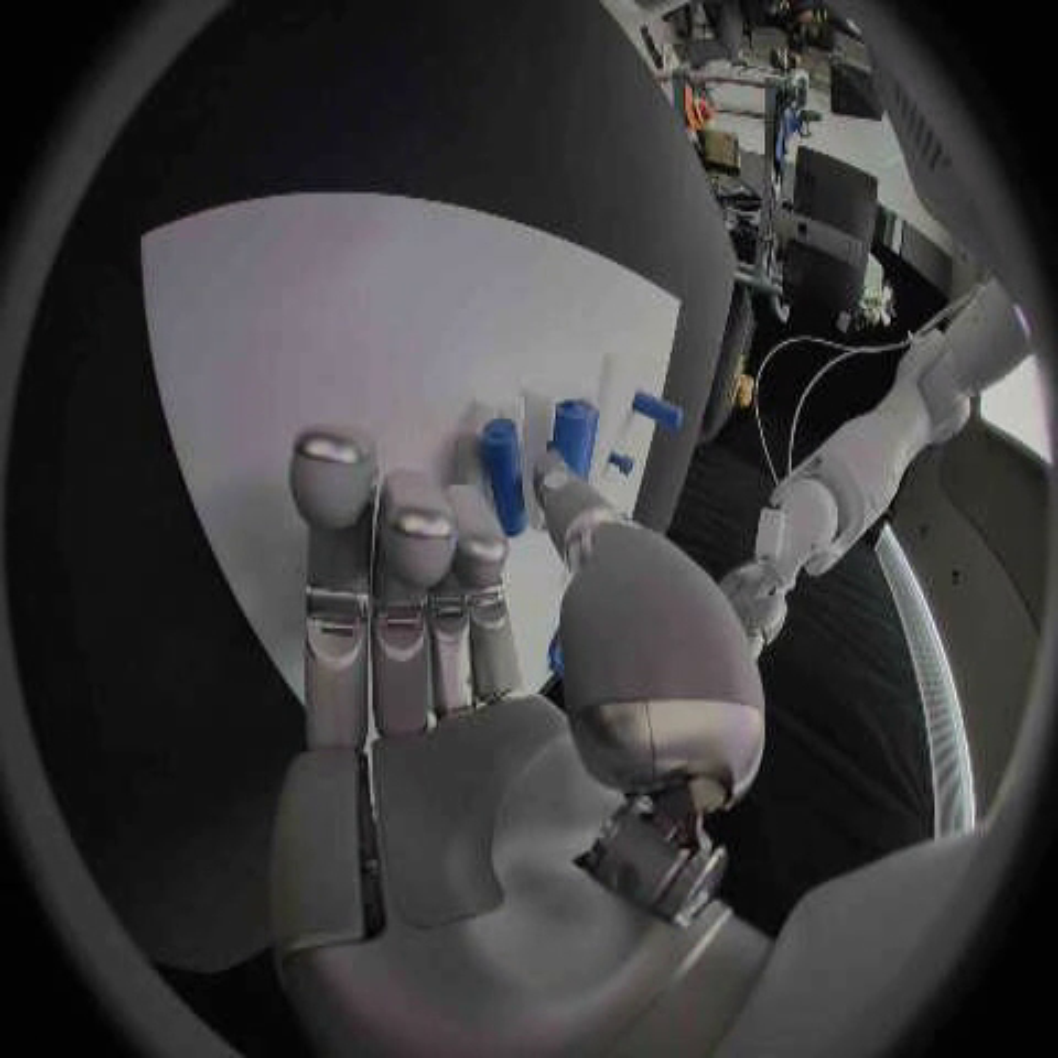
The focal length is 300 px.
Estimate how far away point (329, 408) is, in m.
0.085
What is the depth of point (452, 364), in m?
0.114
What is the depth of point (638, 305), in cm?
19.9
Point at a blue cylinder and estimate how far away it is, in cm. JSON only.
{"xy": [574, 419], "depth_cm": 14.4}
